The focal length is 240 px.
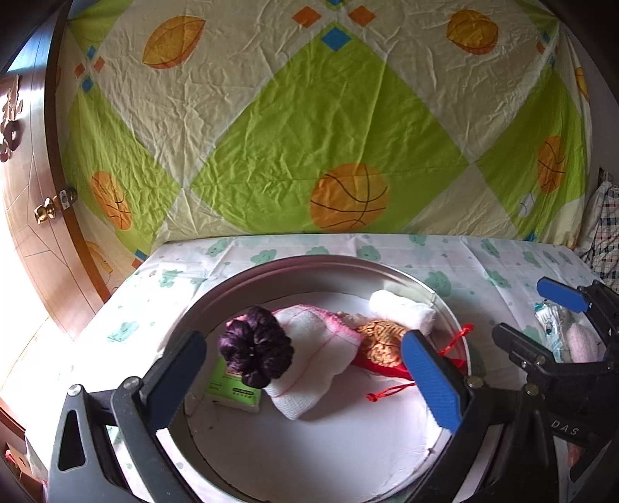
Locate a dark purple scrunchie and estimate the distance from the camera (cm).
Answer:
[255,346], 16.4 cm

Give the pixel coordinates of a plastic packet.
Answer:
(551, 329)

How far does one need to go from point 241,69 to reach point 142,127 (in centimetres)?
22.9

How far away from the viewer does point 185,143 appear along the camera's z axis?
35.5 centimetres

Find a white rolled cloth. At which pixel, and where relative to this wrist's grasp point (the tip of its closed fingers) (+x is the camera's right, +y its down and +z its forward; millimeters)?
[402, 312], offset (102, 13, 92)

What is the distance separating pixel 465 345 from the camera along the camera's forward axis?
152 mm

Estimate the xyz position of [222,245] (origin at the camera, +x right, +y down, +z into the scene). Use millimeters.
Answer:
(-168, -40, 477)

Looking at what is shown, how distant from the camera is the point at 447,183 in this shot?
374 mm

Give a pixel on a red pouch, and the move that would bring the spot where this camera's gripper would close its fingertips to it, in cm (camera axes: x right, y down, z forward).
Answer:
(387, 372), offset (7.3, 5.7, 4.9)

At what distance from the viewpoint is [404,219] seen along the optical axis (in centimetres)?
43.6

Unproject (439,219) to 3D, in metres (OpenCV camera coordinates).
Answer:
(0.287, -0.094, 0.432)

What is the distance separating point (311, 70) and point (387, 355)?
396 mm

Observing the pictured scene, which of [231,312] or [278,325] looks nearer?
[278,325]

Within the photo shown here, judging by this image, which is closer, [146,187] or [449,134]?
[449,134]

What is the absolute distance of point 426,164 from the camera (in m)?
0.351

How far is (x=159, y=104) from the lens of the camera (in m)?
0.306

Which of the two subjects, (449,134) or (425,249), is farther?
(425,249)

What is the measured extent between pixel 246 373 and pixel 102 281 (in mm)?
698

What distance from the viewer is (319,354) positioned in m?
0.199

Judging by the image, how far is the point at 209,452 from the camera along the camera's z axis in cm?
14.2

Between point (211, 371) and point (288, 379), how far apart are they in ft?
0.301

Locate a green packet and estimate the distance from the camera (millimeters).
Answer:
[232, 391], 176 millimeters

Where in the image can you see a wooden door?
(35, 240)
